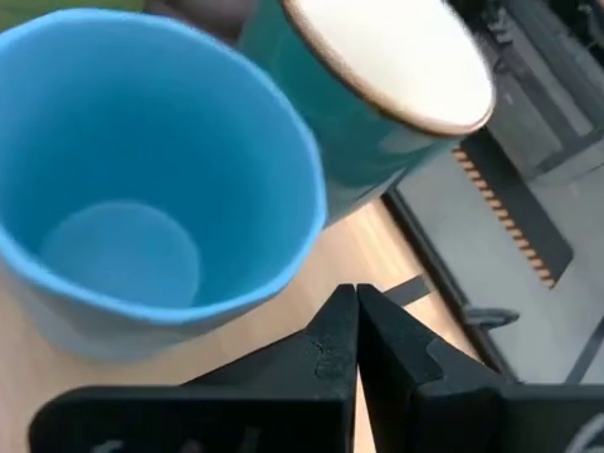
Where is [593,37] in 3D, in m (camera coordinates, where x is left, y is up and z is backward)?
(-2.022, 1.314, -2.711)

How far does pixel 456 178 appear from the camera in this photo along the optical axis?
2.333 meters

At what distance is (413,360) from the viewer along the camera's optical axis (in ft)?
0.214

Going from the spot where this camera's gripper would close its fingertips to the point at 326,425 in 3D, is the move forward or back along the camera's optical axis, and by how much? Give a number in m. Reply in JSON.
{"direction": "back", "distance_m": 0.073}

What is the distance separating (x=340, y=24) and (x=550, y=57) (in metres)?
3.398

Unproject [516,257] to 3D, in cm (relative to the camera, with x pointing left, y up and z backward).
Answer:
(-122.6, -17.6, -225.7)

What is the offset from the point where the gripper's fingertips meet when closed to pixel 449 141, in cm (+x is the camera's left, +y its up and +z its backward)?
(-3.5, 4.8, -2.8)

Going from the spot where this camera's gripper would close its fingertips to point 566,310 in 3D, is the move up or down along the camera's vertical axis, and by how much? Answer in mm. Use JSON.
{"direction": "down", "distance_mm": 461}

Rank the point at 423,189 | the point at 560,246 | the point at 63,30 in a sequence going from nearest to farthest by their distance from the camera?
the point at 63,30 → the point at 423,189 → the point at 560,246

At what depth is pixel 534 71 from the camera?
10.018 ft

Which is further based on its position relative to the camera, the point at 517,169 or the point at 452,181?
the point at 517,169

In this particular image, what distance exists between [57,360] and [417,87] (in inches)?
11.13

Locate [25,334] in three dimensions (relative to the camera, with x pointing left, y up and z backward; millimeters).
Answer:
(183, -72, -276)

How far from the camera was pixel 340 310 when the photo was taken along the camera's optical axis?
0.087 metres

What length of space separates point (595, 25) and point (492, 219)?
1.636 metres

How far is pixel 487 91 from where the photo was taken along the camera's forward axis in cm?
15.0

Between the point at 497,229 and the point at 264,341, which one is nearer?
the point at 264,341

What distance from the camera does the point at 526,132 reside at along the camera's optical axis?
9.884 ft

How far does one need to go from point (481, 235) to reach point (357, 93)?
7.543ft

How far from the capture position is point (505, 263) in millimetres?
2185

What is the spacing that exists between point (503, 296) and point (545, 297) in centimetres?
36.0

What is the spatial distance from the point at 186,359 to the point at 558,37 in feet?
11.296

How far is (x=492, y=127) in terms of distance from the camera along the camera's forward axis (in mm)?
2813

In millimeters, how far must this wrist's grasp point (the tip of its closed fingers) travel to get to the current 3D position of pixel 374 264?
340

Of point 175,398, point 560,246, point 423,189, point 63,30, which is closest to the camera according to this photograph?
point 175,398

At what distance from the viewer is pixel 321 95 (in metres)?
0.122

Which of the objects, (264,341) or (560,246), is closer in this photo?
(264,341)
